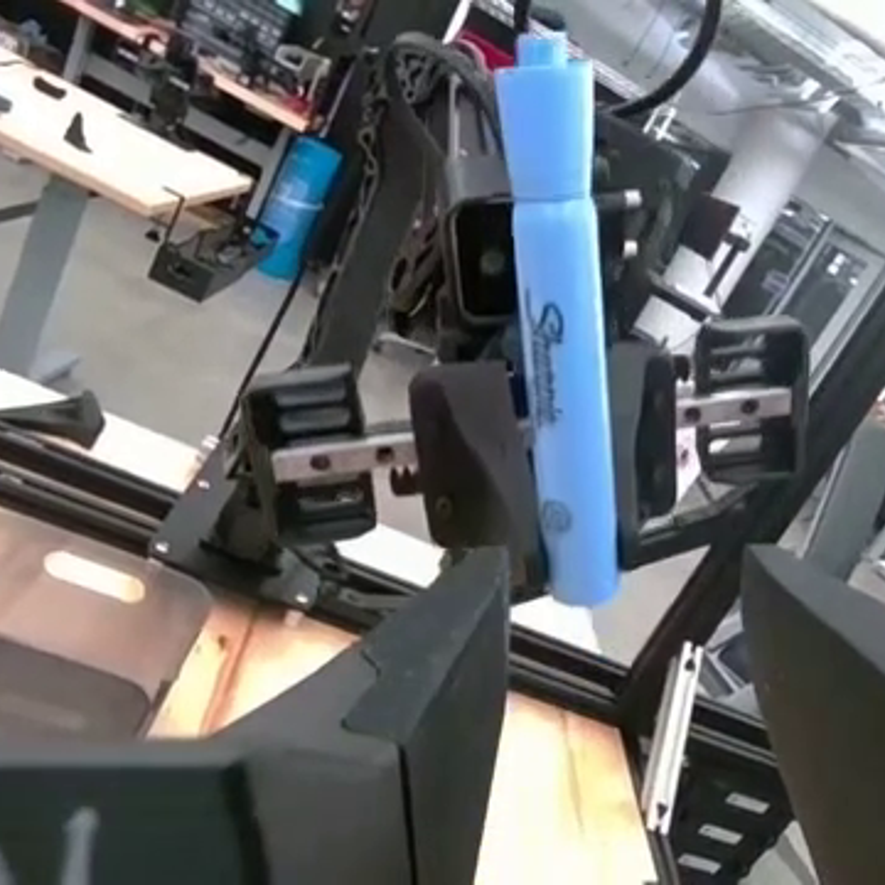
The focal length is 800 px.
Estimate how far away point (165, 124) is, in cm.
214.3
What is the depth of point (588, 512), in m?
0.178
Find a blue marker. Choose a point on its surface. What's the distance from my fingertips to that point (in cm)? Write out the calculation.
Where the fingertips would meet: pixel (633, 589), depth ≈ 11.0 cm
Blue marker: pixel (544, 87), depth ≈ 14.7 cm
Forward = object depth − fingertip depth = 14.7 − 11.0 = 3.7 cm
Right of the fingertips ≈ -1.3 cm
Down from the fingertips ≈ -8.6 cm
Straight-line distance = √(forward² + right² + down²) = √(3.7² + (-1.3)² + (-8.6)²) = 9.5 cm
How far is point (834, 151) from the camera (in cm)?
484.5
